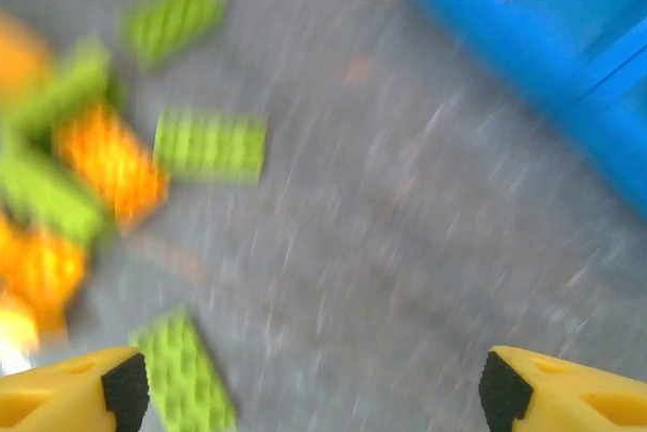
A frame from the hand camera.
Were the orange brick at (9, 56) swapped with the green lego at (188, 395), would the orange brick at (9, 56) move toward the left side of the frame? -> no
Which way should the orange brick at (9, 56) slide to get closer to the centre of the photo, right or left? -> right
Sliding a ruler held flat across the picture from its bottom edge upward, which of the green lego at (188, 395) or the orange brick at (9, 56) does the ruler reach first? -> the green lego
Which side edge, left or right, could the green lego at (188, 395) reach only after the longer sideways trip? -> right
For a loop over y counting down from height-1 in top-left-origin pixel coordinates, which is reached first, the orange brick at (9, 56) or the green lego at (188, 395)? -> the green lego
